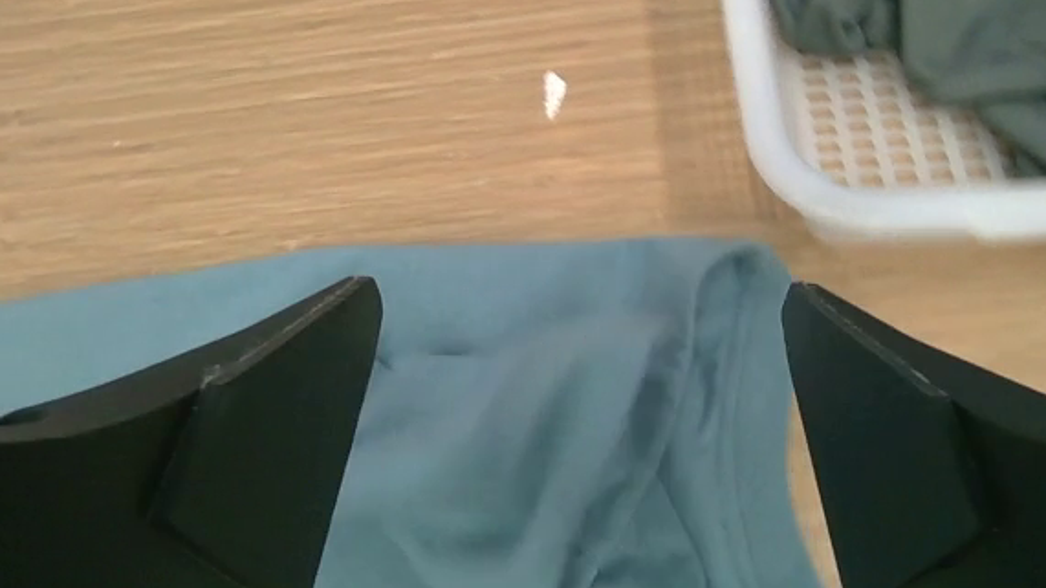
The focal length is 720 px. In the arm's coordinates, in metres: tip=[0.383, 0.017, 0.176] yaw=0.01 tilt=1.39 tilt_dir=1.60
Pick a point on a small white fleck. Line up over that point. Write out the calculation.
Small white fleck: pixel (555, 87)
Going straight down, the gripper lands at: (627, 457)
Offset right in the image ≈ -0.032 m
Offset up in the image ≈ 0.186 m
Image right, in the arm's axes = (cos(yaw), sin(yaw)) = (cos(0.01), sin(0.01)) = (1.000, 0.010)
Image up, in the arm's axes = (-sin(yaw), cos(yaw)) = (-0.010, 1.000)
Move = offset right × image right + offset up × image up = -0.032 × (1.000, 0.010) + 0.186 × (-0.010, 1.000) = (-0.034, 0.186) m
Goal = tip + move = (0.383, 0.017) + (-0.034, 0.186) = (0.349, 0.203) m
Length of the move = √((-0.034)² + 0.186²) = 0.189 m
Already lined up (within 0.02 m)? 0.189 ≥ 0.02, so no
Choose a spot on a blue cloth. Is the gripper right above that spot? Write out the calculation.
Blue cloth: pixel (563, 486)
Going straight down, the gripper lands at: (627, 457)
Offset right in the image ≈ -0.026 m
Offset up in the image ≈ -0.011 m
Image right, in the arm's axes = (cos(yaw), sin(yaw)) = (cos(0.01), sin(0.01)) = (1.000, 0.010)
Image up, in the arm's axes = (-sin(yaw), cos(yaw)) = (-0.010, 1.000)
Move = offset right × image right + offset up × image up = -0.026 × (1.000, 0.010) + (-0.011) × (-0.010, 1.000) = (-0.026, -0.011) m
Goal = tip + move = (0.383, 0.017) + (-0.026, -0.011) = (0.357, 0.006) m
Length of the move = √((-0.026)² + (-0.011)²) = 0.028 m
Lined up (within 0.02 m)? 0.028 ≥ 0.02, so no
